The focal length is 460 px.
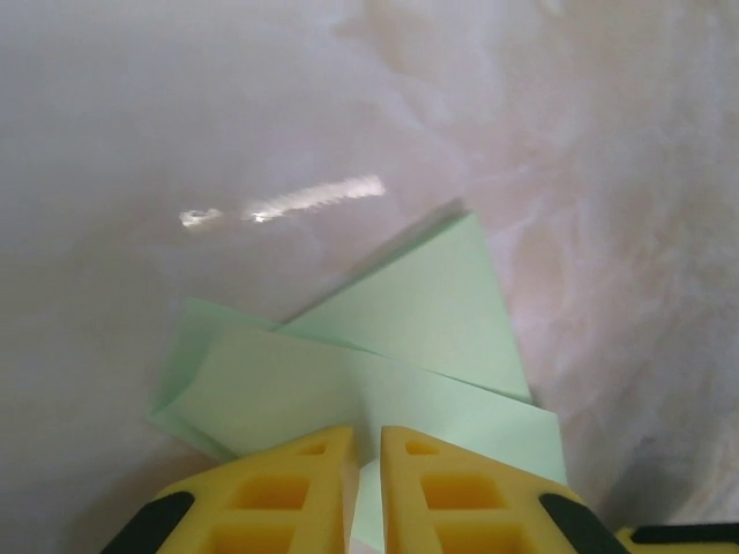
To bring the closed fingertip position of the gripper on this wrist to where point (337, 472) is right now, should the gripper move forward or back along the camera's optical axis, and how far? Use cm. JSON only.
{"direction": "back", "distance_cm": 2.3}

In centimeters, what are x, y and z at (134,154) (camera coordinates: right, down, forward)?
(-3.4, -1.9, 6.7)

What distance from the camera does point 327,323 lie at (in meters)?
0.087

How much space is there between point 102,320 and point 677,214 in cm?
17.0

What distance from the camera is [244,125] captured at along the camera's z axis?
0.075 m

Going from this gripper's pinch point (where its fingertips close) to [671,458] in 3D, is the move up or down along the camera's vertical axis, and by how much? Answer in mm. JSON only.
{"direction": "down", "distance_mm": 34}

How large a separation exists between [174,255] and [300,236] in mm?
22

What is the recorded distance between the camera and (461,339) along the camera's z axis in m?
0.106

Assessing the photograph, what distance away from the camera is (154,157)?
6.9cm

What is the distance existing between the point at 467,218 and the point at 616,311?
2.76 inches

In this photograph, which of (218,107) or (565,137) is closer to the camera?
(218,107)

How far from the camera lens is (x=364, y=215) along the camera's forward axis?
8.9 centimetres

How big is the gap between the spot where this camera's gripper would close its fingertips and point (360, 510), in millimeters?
15

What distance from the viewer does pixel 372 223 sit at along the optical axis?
0.090m

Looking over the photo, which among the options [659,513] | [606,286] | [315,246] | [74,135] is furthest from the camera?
[659,513]

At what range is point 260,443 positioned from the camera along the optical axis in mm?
84

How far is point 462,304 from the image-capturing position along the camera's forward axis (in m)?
0.105

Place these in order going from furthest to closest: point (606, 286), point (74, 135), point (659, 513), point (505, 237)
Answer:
point (659, 513), point (606, 286), point (505, 237), point (74, 135)

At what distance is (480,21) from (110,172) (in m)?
0.081

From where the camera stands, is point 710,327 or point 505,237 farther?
point 710,327

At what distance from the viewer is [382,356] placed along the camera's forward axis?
0.094m

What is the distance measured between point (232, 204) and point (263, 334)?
2.3 cm

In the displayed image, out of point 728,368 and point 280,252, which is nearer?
point 280,252

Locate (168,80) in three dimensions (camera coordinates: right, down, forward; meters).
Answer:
(-0.029, -0.030, 0.068)

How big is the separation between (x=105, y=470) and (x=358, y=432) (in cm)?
4.6

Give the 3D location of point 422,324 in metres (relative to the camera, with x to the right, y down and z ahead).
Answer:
(0.013, 0.010, 0.099)

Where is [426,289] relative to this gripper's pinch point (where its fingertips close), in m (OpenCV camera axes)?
(0.013, -0.032, 0.005)
